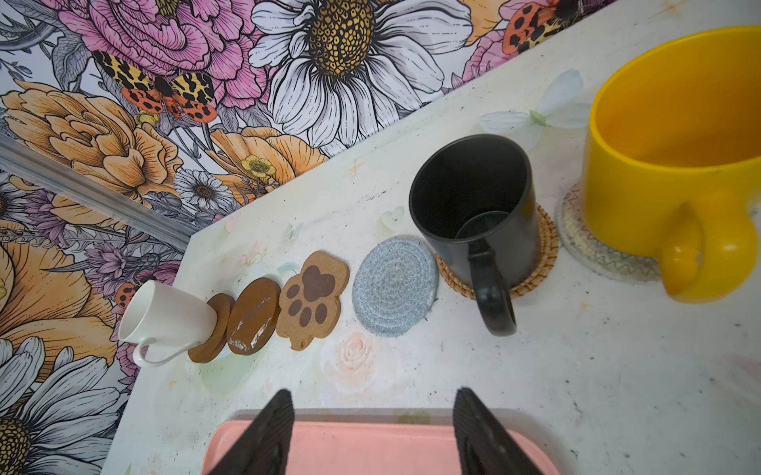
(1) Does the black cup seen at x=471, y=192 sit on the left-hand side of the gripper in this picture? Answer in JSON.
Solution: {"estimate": false}
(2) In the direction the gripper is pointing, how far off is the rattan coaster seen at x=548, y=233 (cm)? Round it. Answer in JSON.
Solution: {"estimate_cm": 15}
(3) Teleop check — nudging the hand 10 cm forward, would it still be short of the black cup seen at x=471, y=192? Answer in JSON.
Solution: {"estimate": true}
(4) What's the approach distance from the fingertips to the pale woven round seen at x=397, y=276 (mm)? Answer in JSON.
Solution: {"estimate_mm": 191}
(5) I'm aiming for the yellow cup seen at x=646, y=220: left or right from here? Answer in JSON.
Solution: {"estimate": "right"}
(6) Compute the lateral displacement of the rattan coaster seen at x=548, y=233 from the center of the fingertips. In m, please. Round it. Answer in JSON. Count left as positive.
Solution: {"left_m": -0.16}
